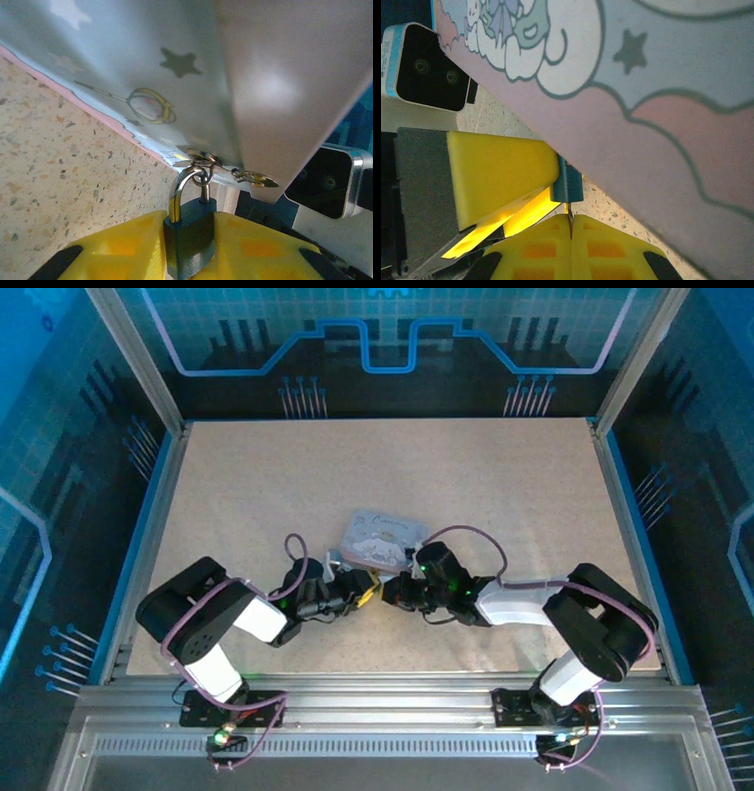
**Question:** Which is farther from the spot the photo was taken from, the point at (420, 103) or the point at (453, 239)?
**Answer:** point at (420, 103)

**Question:** Which of the two, the point at (420, 254) or the point at (491, 114), is further from the camera?
**Answer:** point at (491, 114)

**Question:** Give me the range from the camera to the point at (643, 228). Give it in inches. Just the number.
**Answer:** 4.7

**Question:** Depth-wise, which is further back, the point at (535, 159) or the point at (411, 99)?
**Answer:** point at (411, 99)

**Question:** Distance from the point at (491, 114) to the point at (453, 239)? Give it in inches. Just the number.
**Answer:** 8.5

